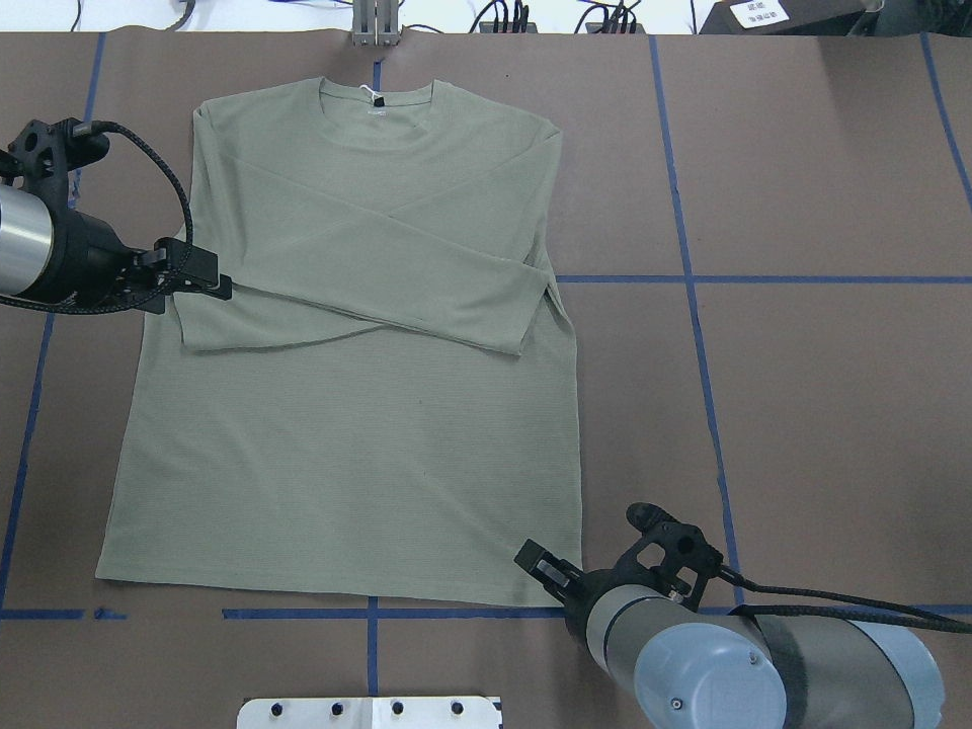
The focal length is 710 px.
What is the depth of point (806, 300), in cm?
89.4
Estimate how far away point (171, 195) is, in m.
0.94
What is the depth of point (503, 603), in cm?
75.9
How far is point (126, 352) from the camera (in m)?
0.86
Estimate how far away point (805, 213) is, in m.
0.94
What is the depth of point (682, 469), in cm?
81.9
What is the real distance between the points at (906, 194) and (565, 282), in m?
0.49
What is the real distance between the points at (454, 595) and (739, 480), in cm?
35.5
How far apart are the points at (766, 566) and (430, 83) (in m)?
0.76
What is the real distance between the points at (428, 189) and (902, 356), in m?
0.62
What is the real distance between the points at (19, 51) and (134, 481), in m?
0.68
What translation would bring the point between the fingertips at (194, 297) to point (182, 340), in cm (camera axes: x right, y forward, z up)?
-7.0, 19.7, -3.4
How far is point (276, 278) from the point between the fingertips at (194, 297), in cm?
23.4
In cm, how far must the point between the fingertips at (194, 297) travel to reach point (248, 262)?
23.9
